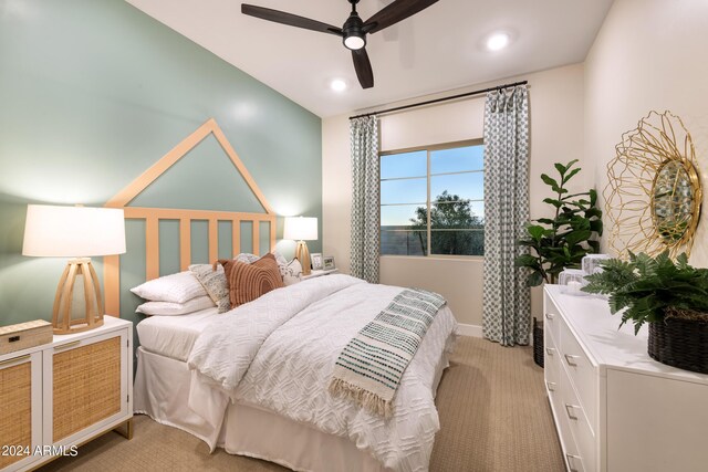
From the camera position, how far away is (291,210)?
3875 mm

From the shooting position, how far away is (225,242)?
295 centimetres

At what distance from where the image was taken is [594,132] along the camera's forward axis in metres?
2.70

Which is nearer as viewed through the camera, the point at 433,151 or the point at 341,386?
the point at 341,386

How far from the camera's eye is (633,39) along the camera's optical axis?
1875 mm

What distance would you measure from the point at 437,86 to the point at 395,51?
35.2 inches

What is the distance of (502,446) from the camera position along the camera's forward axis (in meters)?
1.77

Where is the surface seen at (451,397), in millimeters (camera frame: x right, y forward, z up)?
(742, 2275, -1224)

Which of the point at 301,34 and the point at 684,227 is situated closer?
the point at 684,227

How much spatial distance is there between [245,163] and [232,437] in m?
2.45

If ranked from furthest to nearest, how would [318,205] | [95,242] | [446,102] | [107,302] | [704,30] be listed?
1. [318,205]
2. [446,102]
3. [107,302]
4. [95,242]
5. [704,30]

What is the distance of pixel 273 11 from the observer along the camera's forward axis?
72.9 inches

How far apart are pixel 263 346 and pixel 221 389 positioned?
0.32 metres

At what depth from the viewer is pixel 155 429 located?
1925mm

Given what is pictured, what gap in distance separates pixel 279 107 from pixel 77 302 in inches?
111

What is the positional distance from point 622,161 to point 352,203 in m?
2.82

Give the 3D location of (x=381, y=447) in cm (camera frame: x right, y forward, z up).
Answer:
(11, 124, -87)

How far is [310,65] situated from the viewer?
305 centimetres

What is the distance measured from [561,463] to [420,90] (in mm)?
3570

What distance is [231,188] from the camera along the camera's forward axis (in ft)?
9.91

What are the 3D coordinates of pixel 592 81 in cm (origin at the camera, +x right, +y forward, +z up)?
(219, 276, 142)

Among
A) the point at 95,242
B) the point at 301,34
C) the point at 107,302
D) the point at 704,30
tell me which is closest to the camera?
the point at 704,30

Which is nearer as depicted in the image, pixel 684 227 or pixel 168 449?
pixel 684 227
